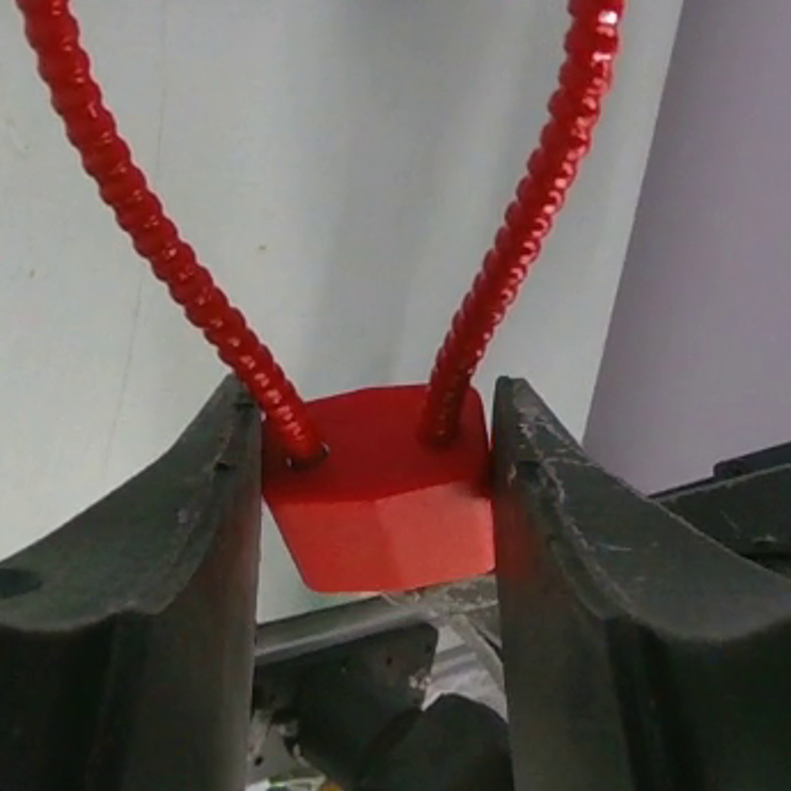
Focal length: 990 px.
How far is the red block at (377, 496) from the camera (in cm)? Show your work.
Actual size ≈ 3.0 cm
Opposite edges: (370, 388), (383, 589)
Apparent size = sqrt((383 - 370)^2 + (589 - 388)^2) = 201 px
Depth = focal length * actual size / apparent size = 990 * 3.0 / 201 = 14.8 cm
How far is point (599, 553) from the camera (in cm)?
8.3
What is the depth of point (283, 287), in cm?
52.0
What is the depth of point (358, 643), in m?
0.616
